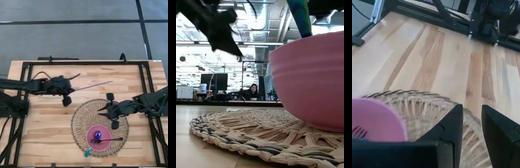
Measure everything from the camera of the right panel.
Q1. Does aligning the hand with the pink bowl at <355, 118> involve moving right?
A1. No.

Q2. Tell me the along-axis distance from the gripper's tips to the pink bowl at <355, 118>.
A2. About 10.8 centimeters.

